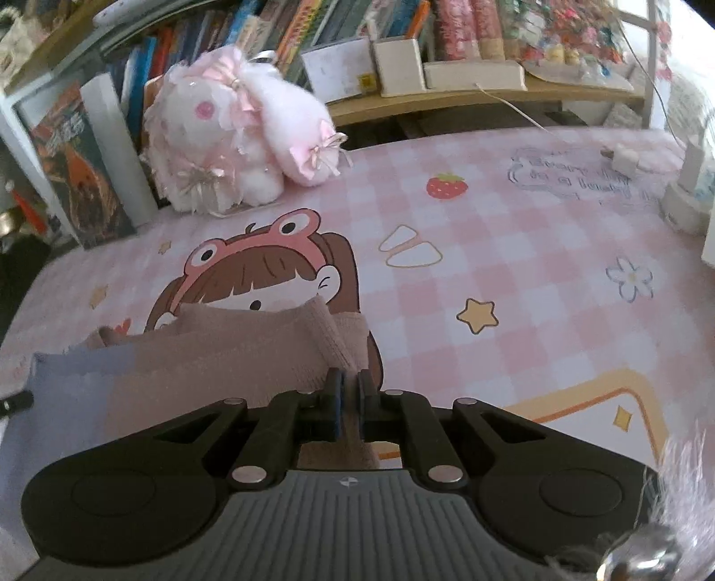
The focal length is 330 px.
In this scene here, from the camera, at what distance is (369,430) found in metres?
0.090

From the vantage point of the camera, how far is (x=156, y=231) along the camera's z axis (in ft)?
1.231

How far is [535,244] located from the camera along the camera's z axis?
0.216 metres

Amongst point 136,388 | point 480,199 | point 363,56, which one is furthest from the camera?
point 363,56

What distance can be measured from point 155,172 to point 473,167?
36.7 cm

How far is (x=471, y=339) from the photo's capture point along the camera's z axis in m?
0.186

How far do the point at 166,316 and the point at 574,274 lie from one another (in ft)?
1.079

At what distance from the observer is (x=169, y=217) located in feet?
1.268

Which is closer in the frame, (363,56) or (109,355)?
(109,355)

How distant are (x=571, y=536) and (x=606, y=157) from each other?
1.239 feet

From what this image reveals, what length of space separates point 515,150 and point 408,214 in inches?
6.13

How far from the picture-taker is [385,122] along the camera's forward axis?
42.7cm

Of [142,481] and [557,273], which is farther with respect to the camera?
[557,273]

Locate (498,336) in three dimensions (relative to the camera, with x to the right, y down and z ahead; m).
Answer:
(0.091, 0.023, 0.182)

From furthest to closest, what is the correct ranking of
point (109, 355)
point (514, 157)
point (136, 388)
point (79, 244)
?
point (79, 244)
point (514, 157)
point (109, 355)
point (136, 388)

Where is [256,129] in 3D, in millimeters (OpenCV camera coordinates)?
(-82, -155, 273)

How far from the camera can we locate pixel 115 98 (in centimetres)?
31.7

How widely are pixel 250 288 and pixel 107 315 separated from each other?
0.630 feet

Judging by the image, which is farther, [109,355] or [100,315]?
[100,315]

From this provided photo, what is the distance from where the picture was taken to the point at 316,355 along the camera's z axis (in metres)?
0.158

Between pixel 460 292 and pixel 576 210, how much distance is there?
140mm

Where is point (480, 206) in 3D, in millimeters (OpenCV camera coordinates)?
(112, -76, 255)

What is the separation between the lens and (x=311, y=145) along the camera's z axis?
0.962 feet
